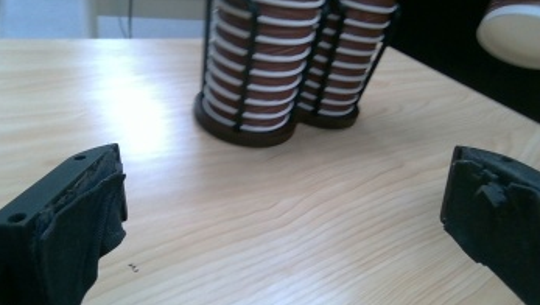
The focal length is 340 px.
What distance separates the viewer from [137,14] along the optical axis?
4.928ft

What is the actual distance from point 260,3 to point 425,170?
234 millimetres

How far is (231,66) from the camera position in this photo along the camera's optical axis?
11.07 inches

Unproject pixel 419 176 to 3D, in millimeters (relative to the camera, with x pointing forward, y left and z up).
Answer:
(340, -146, -24)

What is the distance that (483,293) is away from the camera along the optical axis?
238mm

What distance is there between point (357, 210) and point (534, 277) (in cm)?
20.8

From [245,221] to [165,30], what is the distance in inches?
71.07

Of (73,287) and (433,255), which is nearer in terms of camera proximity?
(73,287)

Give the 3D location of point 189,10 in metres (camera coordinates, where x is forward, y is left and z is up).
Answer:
(1.617, 0.395, 0.693)

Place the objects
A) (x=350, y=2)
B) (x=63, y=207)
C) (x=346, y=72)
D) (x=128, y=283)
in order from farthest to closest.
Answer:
(x=346, y=72) → (x=350, y=2) → (x=128, y=283) → (x=63, y=207)

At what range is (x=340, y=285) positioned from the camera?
0.217 meters

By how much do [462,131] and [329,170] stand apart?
0.244 meters

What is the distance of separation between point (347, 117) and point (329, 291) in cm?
22.0

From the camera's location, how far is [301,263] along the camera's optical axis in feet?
0.733

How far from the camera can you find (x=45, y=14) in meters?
2.162

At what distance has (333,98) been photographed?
36.7 centimetres

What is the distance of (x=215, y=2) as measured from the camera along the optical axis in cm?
27.6

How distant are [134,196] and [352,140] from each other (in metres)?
0.232

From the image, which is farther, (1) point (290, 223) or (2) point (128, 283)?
(1) point (290, 223)

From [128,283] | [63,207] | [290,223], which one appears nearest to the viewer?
[63,207]

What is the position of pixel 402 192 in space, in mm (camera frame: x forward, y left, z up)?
(313, -119, -36)

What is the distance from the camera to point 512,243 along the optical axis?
76mm

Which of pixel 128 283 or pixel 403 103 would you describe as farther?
pixel 403 103
